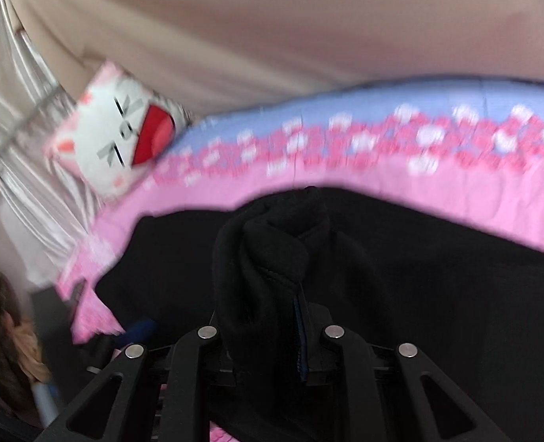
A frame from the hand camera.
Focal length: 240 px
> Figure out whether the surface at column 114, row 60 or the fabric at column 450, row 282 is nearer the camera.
The fabric at column 450, row 282.
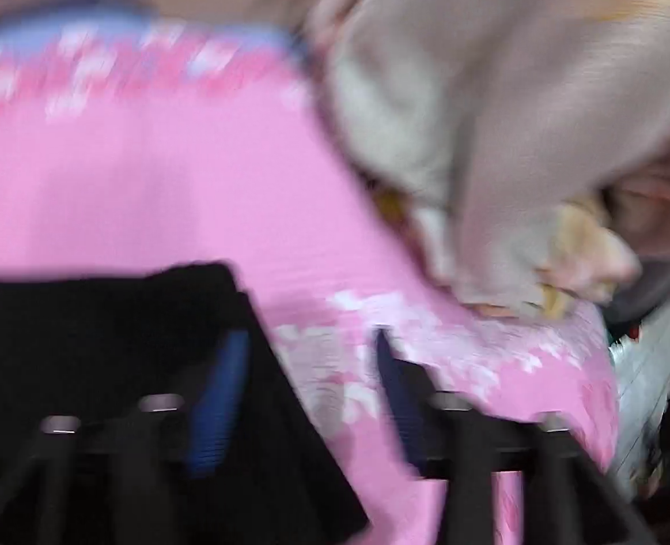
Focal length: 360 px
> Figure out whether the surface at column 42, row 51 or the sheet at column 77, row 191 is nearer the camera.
The sheet at column 77, row 191.
